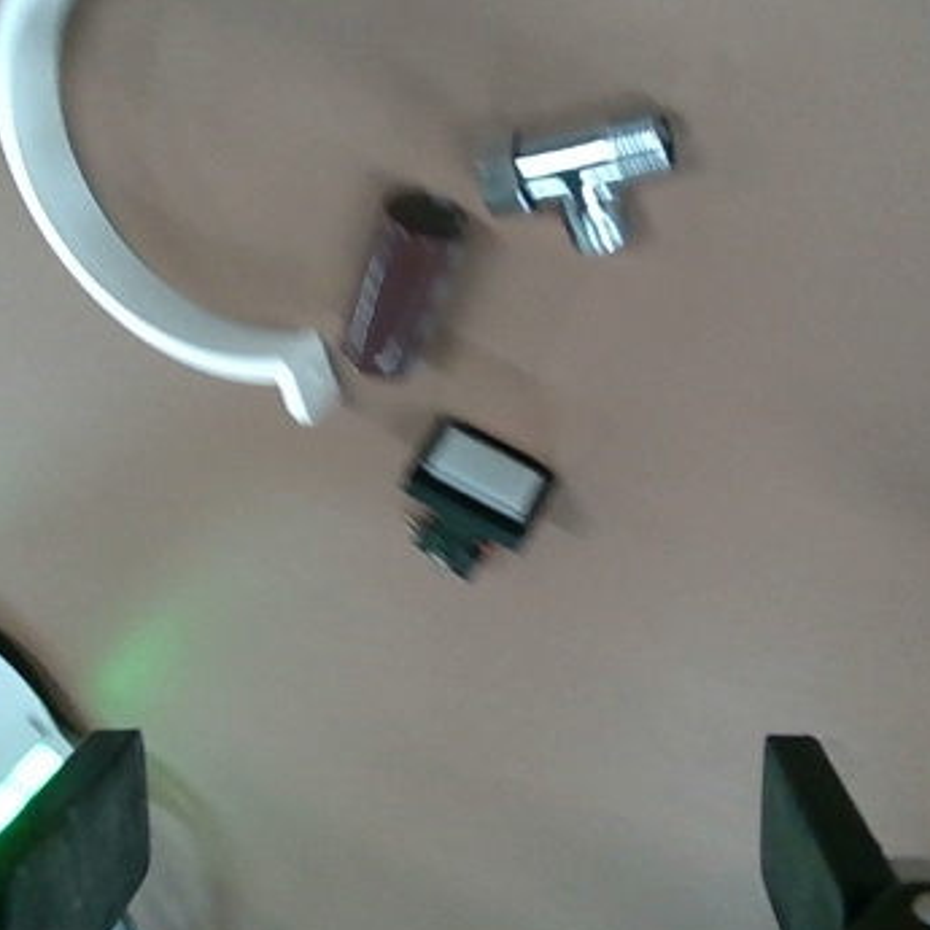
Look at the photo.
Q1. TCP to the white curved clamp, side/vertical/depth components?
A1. Left by 6.3 inches / up by 4.9 inches / forward by 9.0 inches

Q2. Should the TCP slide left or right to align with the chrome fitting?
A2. Right

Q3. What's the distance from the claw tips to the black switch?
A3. 8.4 inches

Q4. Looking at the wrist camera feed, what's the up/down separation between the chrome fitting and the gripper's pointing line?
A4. Up by 4.5 inches

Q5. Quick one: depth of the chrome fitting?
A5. 12.1 inches

